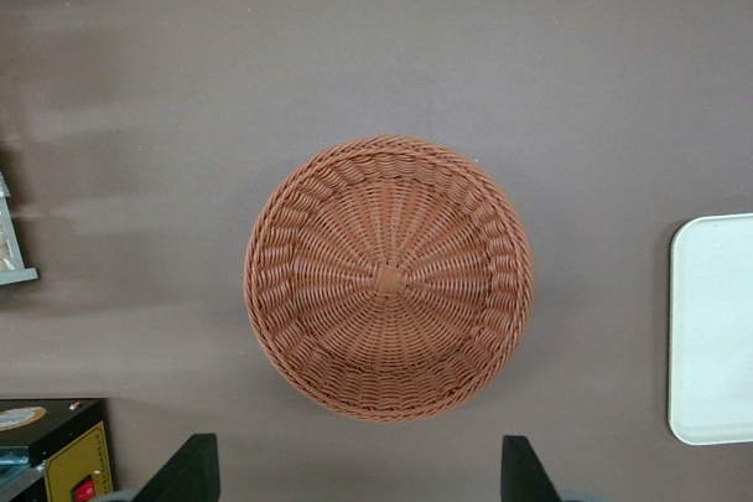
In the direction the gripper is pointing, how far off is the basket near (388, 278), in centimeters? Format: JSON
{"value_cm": 36.7}
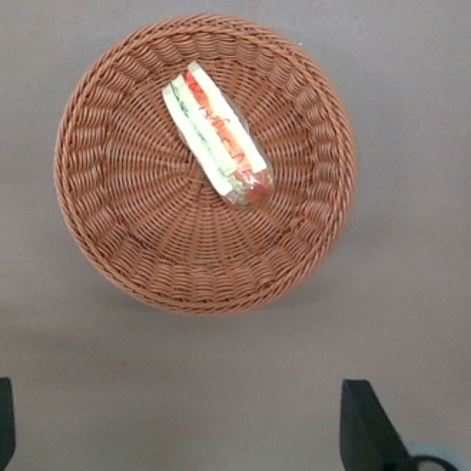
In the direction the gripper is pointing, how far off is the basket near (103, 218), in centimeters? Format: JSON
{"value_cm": 42.0}
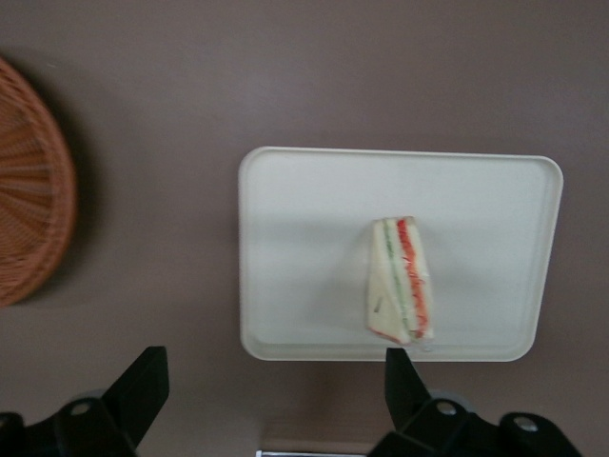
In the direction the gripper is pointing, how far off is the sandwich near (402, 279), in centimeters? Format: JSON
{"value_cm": 23.6}
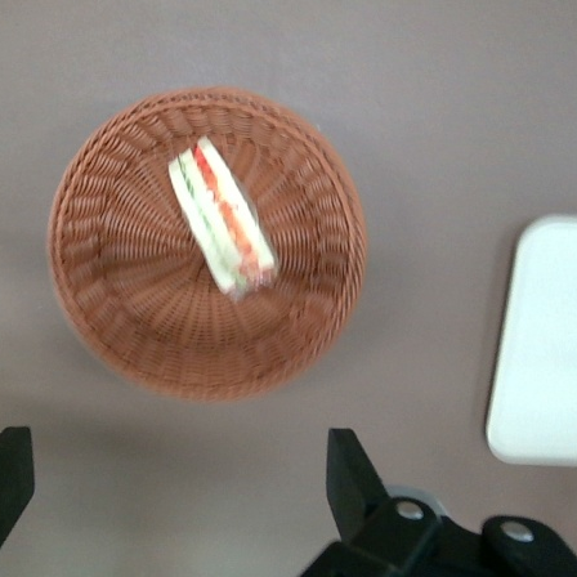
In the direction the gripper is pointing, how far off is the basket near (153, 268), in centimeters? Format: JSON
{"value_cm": 34.8}
